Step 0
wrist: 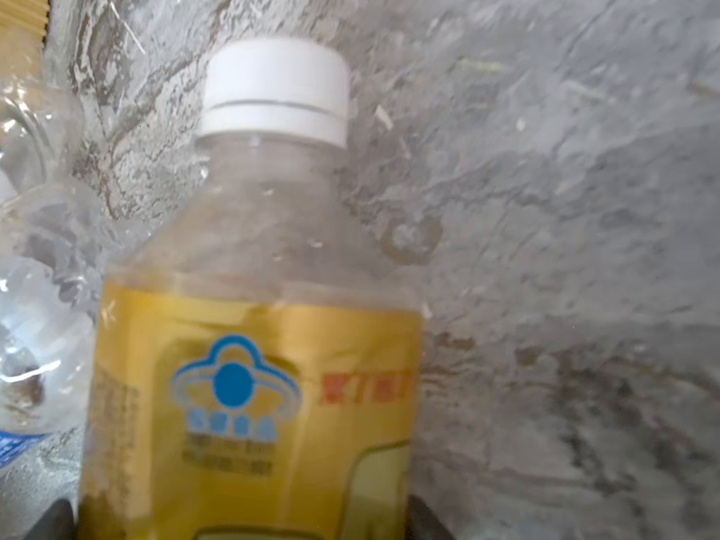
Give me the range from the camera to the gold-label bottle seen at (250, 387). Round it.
3 in or so.
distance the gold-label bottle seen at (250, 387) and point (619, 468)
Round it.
Best guess: 3 in.
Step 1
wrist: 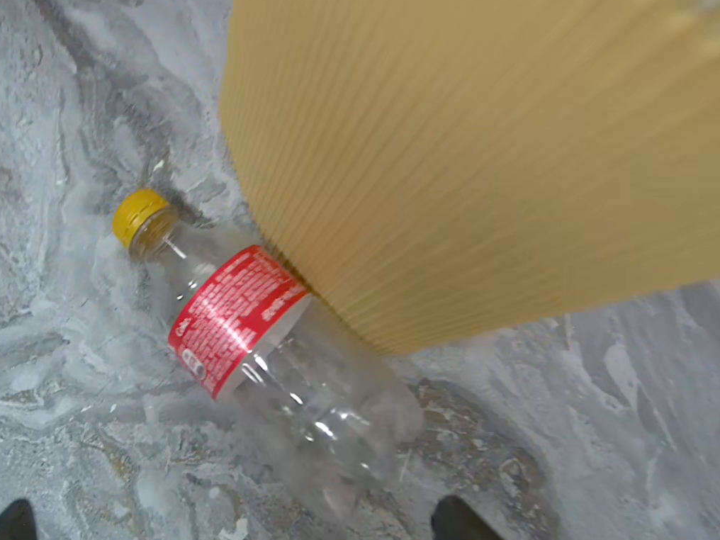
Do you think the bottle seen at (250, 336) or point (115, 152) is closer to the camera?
The bottle seen at (250, 336) is in front.
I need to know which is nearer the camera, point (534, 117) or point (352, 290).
Point (534, 117) sits closer.
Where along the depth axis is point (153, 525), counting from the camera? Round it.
That's 8 in.
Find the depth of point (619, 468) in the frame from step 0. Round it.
It's 4 in away.
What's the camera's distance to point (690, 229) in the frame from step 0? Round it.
Its depth is about 4 in.
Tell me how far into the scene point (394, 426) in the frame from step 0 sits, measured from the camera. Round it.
Approximately 3 in.
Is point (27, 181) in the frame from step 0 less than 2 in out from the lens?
No
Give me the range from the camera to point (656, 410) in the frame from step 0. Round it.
About 4 in.
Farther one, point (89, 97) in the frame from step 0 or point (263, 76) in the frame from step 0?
Looks like point (89, 97) in the frame from step 0.
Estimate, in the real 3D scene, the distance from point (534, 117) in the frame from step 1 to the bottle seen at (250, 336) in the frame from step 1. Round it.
Around 5 in, point to point.
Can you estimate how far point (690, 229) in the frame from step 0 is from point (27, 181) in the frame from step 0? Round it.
Straight line: 6 in.
